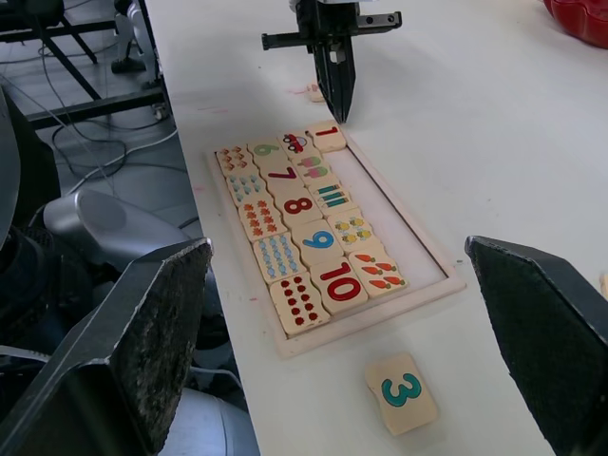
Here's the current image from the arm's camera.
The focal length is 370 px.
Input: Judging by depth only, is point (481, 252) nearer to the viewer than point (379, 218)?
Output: Yep.
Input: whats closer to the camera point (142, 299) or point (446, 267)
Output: point (142, 299)
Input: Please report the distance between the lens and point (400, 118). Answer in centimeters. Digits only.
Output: 36.4
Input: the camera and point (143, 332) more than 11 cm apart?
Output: Nope.
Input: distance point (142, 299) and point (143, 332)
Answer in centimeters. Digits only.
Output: 0.6
